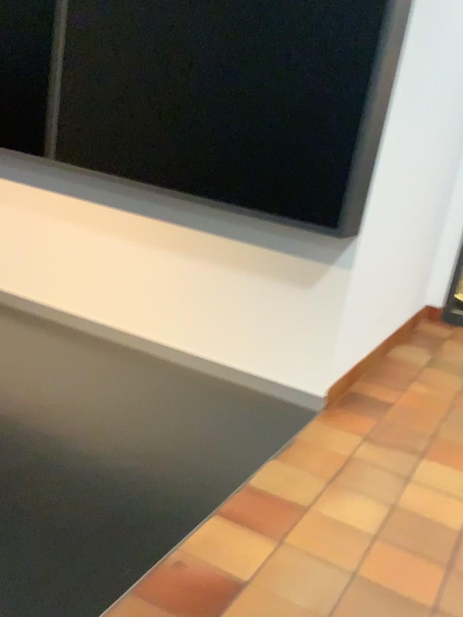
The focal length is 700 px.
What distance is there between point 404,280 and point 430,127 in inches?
36.7

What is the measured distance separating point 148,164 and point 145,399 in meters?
1.07

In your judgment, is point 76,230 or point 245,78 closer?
point 245,78

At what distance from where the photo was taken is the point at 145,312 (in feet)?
11.8

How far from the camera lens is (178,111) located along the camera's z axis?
3069mm

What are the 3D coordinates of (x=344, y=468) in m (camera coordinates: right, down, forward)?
(0.47, 0.66, 2.88)

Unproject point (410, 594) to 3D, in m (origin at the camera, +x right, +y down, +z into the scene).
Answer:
(0.55, 0.88, 2.14)

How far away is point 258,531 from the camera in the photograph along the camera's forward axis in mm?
2339

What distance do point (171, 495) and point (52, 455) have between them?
1.59 feet

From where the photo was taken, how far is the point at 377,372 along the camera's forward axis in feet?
13.6

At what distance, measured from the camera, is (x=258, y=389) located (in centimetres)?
342

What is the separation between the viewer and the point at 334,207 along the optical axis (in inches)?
111

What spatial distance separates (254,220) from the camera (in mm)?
3004

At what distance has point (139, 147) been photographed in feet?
10.5

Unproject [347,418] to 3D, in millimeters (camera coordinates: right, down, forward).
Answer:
(565, 538, 3400)

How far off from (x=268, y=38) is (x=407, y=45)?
0.63m

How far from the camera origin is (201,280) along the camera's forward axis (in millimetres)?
3427

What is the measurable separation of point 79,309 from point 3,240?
2.06 feet

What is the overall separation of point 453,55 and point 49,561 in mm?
3463
